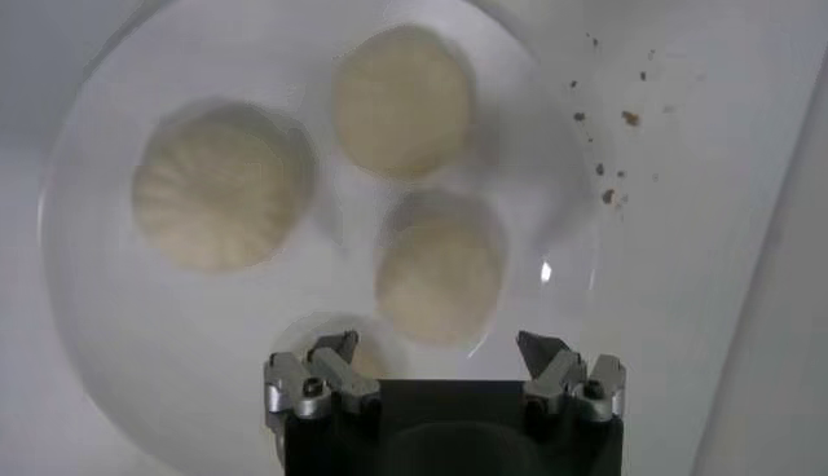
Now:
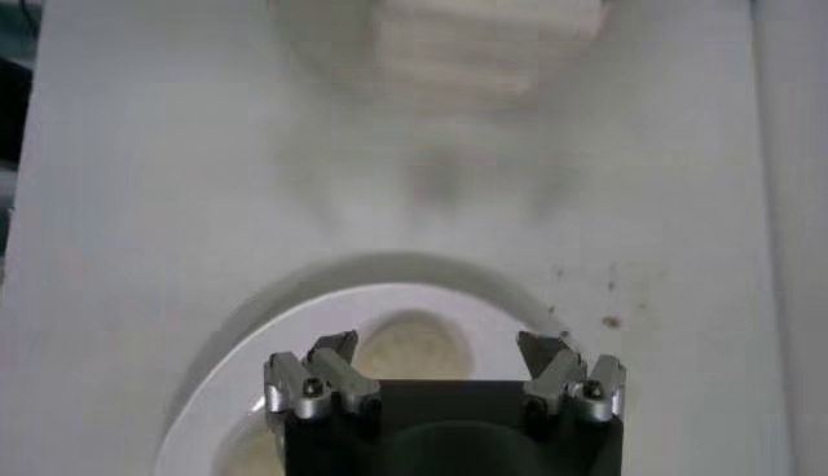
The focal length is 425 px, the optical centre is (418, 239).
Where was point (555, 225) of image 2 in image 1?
out of view
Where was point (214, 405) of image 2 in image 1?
[142, 82]
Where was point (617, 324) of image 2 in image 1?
[636, 121]
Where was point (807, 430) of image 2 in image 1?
[771, 274]
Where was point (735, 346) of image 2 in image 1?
[741, 180]
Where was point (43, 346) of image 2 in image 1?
out of view
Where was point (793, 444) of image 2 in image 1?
[752, 285]
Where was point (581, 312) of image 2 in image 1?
[603, 99]
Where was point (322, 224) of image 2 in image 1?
out of view
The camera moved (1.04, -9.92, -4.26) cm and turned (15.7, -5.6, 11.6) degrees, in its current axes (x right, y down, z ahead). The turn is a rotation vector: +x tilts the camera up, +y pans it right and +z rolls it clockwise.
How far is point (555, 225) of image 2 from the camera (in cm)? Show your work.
In image 1: out of view, so can't triangulate
Depth ≈ 33.9 cm
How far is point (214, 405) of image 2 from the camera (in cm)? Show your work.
In image 1: (142, 82)
Lens distortion: small
With the camera's turn undone = (142, 82) rotated by (-15.7, 5.6, -11.6) degrees = (196, 257)
Shift in y = 257 - 405 = -148 px
Pixels from centre = 257 - 239 = 18 px
Depth = (focal length * move down - pixels from centre * move ahead) / shift = (425 * (-9.92) - 18 * (-4.26)) / (-148) = (-4216 - (-76.68)) / (-148) = -4139.32 / (-148) = 28.0 cm
